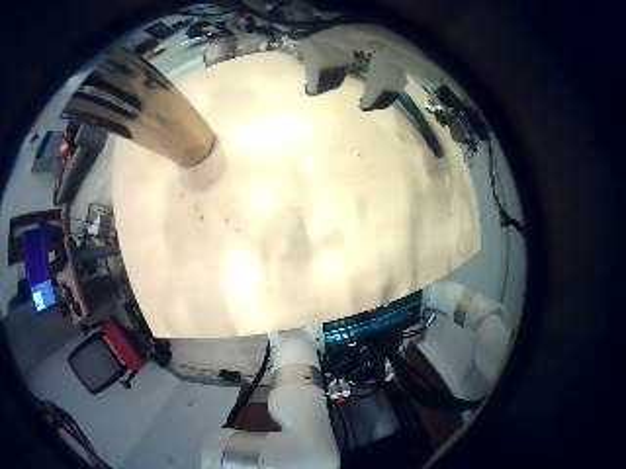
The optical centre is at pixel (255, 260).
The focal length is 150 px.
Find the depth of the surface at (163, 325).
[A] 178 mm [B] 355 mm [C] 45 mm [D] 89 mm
B
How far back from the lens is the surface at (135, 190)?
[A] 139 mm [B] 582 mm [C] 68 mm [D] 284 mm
D
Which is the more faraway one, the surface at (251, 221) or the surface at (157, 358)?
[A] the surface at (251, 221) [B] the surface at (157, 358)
B
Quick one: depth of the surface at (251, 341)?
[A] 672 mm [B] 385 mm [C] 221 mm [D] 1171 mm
D
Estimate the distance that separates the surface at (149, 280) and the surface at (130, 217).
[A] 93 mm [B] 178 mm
B
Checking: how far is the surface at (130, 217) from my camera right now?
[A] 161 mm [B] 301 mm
B
